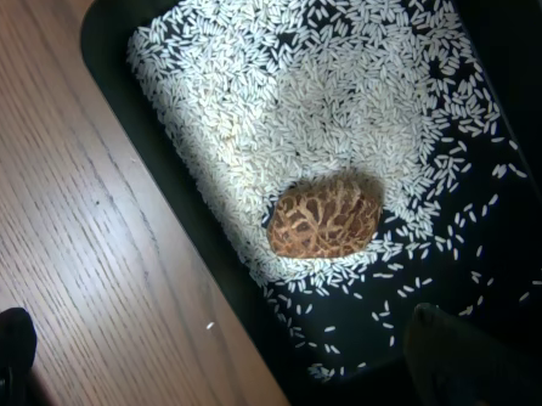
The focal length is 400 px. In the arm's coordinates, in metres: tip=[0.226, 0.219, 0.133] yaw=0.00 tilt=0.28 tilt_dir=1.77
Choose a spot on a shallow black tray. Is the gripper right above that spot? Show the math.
Shallow black tray: pixel (106, 58)
Where the gripper would land: (232, 203)
Error right in the image ≈ -0.070 m
Error up in the image ≈ 0.082 m
Image right, in the arm's axes = (cos(yaw), sin(yaw)) = (cos(0.00), sin(0.00)) = (1.000, 0.000)
Image up, in the arm's axes = (-sin(yaw), cos(yaw)) = (0.000, 1.000)
Move = error right × image right + error up × image up = -0.070 × (1.000, 0.000) + 0.082 × (0.000, 1.000) = (-0.070, 0.082) m
Target = tip + move = (0.226, 0.219) + (-0.070, 0.082) = (0.156, 0.301) m
Distance to move = √((-0.070)² + 0.082²) = 0.108 m
Lined up (within 0.02 m)? 0.108 ≥ 0.02, so no
